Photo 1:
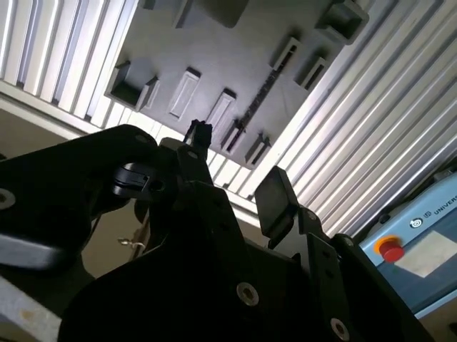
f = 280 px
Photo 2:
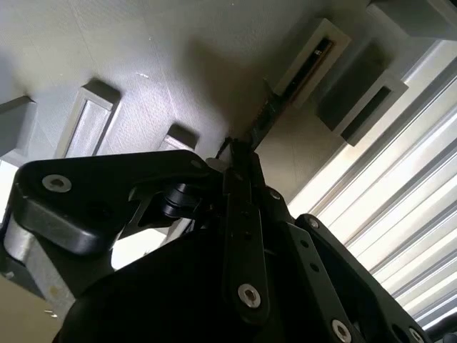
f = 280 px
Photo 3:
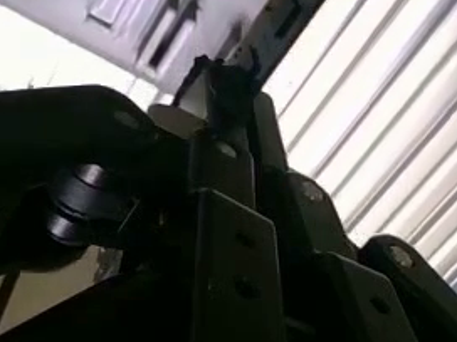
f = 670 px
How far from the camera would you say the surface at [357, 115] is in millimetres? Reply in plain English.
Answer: The distance between the lens and the surface at [357, 115] is 365mm.
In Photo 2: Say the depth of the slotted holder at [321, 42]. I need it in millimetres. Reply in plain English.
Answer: The z-distance from the camera to the slotted holder at [321, 42] is 121mm.
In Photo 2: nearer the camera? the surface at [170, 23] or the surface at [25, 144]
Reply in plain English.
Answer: Comparing the surface at [170, 23] and the surface at [25, 144], the smaller distance from the camera belongs to the surface at [170, 23].
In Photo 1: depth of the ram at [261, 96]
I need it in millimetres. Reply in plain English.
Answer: The camera is separated from the ram at [261, 96] by 318mm.
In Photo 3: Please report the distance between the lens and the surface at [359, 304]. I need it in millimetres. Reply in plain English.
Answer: Looking through the camera, the surface at [359, 304] is about 90mm away.
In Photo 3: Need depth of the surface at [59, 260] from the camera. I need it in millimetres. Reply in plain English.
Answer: The picture puts the surface at [59, 260] at a depth of 105mm.
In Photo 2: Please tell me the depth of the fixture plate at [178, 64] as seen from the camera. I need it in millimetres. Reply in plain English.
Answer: Relative to the camera, the fixture plate at [178, 64] sits at a depth of 139mm.
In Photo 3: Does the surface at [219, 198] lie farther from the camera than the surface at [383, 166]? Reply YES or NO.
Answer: NO
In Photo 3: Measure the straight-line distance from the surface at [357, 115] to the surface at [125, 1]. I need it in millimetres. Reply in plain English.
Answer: Between the surface at [357, 115] and the surface at [125, 1], the distance is 140mm.
